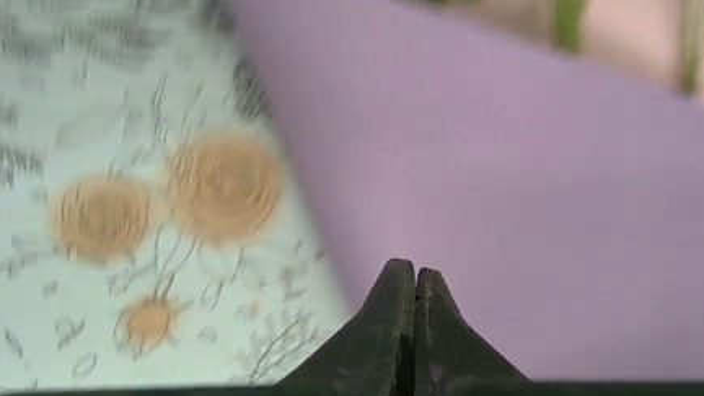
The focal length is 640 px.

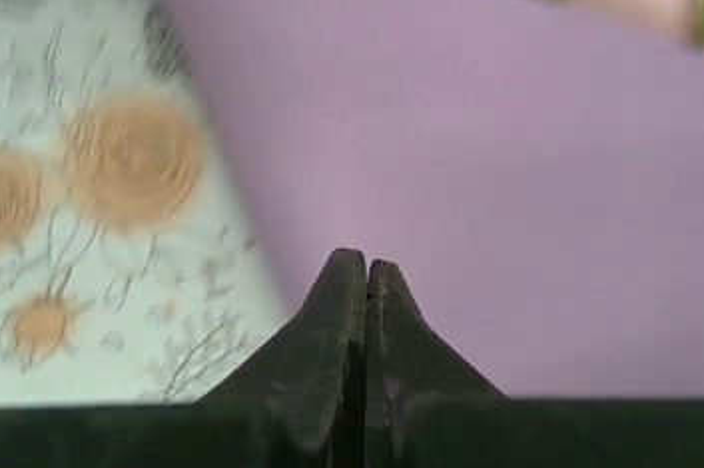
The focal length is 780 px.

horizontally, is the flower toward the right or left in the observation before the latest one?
left
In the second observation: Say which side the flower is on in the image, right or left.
left
